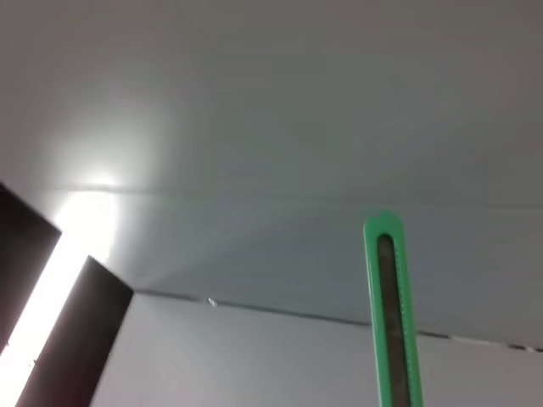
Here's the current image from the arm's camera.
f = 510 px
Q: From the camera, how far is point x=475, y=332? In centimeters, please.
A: 84.0
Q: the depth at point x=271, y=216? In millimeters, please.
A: 695
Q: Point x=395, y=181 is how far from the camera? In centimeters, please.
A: 55.1
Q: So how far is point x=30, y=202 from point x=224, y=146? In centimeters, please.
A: 46.0
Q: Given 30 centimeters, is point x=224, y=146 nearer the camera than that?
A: No.
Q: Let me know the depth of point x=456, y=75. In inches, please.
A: 16.2
